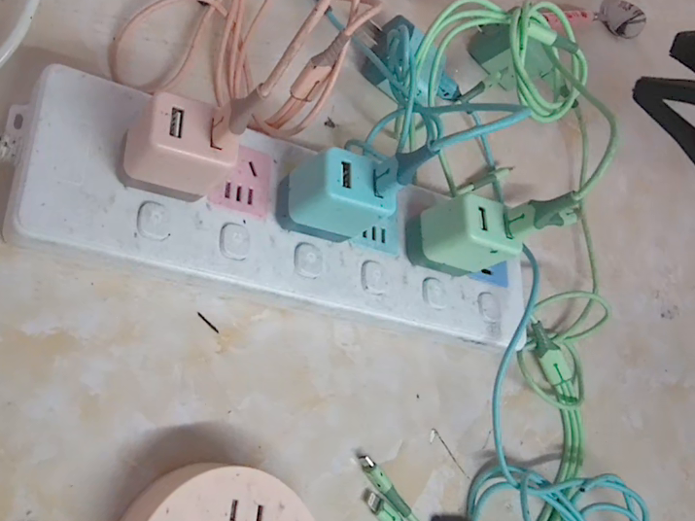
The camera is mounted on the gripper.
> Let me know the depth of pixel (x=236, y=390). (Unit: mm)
328 mm
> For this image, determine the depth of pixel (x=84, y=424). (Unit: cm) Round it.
28 cm
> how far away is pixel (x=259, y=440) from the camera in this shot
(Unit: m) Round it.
0.33 m
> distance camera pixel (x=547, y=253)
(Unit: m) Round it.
0.51 m
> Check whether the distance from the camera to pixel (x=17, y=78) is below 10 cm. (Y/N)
N
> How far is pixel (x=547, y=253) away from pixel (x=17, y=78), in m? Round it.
0.38 m
